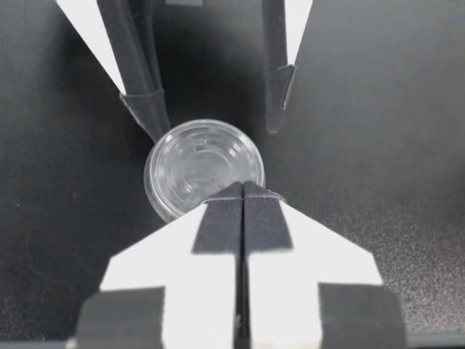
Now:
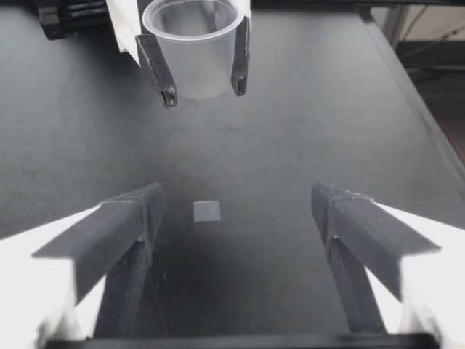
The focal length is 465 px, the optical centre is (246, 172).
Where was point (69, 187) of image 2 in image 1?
out of view
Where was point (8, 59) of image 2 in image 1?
out of view
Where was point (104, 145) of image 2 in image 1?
out of view
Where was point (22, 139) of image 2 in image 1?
out of view
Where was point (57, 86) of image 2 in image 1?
out of view
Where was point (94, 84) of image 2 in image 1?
out of view
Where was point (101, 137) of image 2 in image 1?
out of view
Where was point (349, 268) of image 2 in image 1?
on the gripper
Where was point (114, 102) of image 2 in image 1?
out of view
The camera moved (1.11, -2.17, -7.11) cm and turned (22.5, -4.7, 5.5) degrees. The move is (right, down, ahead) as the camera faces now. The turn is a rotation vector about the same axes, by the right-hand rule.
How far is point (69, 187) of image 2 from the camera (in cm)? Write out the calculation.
In image 1: out of view, so can't triangulate
Depth ≈ 32.9 cm
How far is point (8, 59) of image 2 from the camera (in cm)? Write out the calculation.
In image 1: out of view, so can't triangulate
Depth ≈ 43.1 cm
